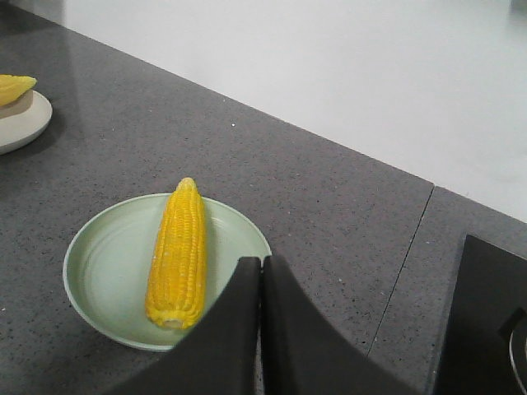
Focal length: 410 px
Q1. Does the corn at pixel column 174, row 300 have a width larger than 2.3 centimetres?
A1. yes

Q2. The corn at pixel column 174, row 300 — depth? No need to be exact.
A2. 34 centimetres

